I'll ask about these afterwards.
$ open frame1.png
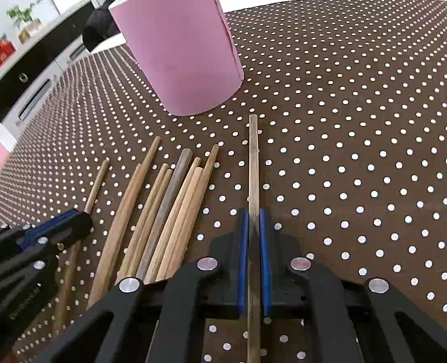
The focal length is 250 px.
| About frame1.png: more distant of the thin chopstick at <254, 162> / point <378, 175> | thin chopstick at <254, 162> |
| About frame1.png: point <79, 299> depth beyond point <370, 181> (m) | 0.023 |
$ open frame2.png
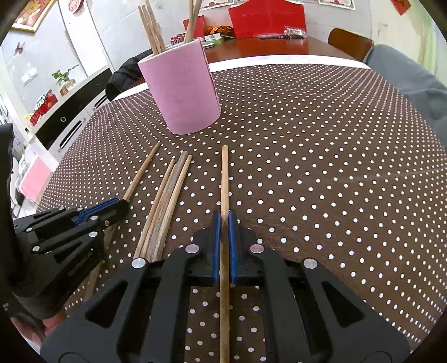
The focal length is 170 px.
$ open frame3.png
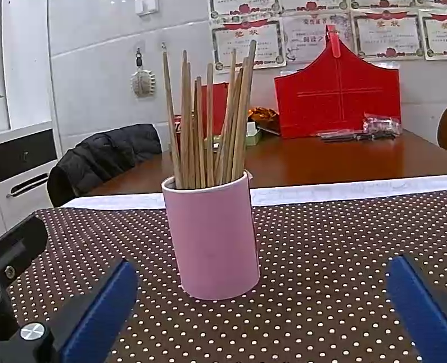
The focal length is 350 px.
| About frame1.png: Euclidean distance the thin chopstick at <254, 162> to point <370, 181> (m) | 0.068 |
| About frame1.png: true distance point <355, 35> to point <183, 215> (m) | 0.225 |
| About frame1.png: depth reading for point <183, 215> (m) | 0.142 |
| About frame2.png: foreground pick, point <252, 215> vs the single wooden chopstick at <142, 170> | point <252, 215> |
